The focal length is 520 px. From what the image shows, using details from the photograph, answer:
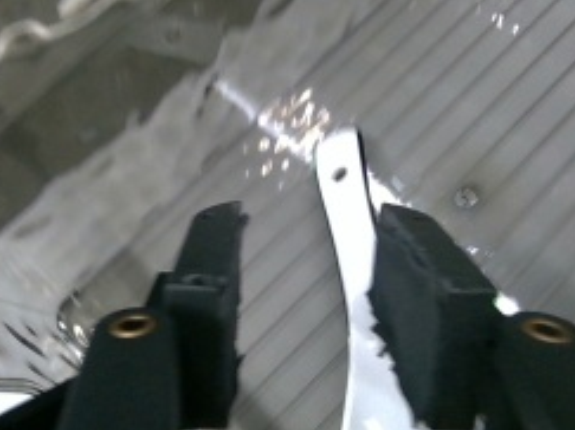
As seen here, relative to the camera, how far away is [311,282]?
16.6 cm

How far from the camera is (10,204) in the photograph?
0.134 m

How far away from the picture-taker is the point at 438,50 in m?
0.189

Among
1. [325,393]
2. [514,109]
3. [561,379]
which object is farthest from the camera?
[514,109]

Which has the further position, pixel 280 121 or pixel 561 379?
pixel 280 121

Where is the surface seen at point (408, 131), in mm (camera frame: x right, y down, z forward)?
(41, -29, 180)

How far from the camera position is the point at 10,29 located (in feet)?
0.437

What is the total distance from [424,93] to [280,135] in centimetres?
5.3

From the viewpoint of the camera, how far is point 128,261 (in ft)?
0.587

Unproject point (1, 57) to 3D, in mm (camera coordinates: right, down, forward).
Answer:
(-79, -43, 136)

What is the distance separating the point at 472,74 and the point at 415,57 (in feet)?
0.068

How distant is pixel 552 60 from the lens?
0.596ft

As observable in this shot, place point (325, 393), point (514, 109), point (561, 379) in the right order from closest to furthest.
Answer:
point (561, 379), point (325, 393), point (514, 109)

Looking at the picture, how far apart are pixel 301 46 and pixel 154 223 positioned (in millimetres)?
83

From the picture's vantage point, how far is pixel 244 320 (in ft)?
0.541

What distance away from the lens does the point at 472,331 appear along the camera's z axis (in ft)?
0.223

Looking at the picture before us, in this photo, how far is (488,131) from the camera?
176 millimetres

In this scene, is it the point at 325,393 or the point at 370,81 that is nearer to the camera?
the point at 325,393

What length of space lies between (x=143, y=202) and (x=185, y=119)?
3.4cm

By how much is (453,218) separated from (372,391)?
60 mm

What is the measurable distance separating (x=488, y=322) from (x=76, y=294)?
0.149m

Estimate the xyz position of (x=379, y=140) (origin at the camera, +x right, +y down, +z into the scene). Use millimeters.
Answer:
(32, -26, 180)

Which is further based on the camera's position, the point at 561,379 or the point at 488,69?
the point at 488,69
